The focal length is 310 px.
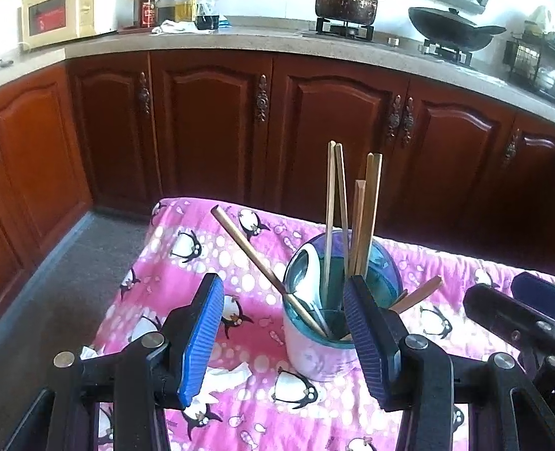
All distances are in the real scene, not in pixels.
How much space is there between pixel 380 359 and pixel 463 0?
60.51 inches

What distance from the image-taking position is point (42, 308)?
87.2 centimetres

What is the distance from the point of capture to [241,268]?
0.432 meters

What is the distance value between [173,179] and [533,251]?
5.052 ft

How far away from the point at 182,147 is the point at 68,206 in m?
0.586

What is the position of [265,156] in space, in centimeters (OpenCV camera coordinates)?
(-3.9, -22.5, 98.9)

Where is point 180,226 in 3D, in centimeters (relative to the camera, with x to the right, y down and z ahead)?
(-15.2, 0.2, 47.0)

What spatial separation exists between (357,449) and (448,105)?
89.9 centimetres

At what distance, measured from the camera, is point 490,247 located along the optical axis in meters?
1.057

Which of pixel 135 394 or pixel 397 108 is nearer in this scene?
pixel 135 394

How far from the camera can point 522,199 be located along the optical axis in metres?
0.899

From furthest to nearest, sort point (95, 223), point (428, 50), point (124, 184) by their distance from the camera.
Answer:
point (95, 223) → point (124, 184) → point (428, 50)

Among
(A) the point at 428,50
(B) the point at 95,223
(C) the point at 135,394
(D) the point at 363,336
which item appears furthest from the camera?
(B) the point at 95,223

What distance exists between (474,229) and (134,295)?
115.1 cm

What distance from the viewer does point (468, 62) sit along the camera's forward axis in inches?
35.41

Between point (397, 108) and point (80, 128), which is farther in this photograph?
point (80, 128)

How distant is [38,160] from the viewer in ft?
2.788

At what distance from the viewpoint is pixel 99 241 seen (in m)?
1.176

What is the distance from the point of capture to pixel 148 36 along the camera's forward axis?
30.12 inches

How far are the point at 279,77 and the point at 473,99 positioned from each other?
0.595 m

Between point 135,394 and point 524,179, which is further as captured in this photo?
point 524,179

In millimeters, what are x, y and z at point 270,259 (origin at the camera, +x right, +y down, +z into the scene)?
(-10, 49, 446)

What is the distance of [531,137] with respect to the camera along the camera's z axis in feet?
2.491
